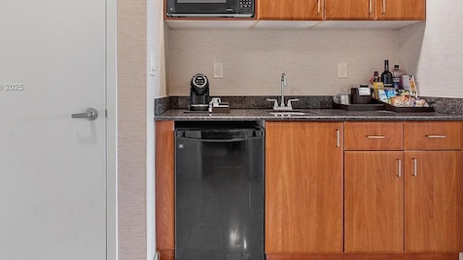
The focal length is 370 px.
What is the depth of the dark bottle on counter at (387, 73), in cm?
279.7
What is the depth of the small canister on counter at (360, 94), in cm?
272.1
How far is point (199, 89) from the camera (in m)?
2.607
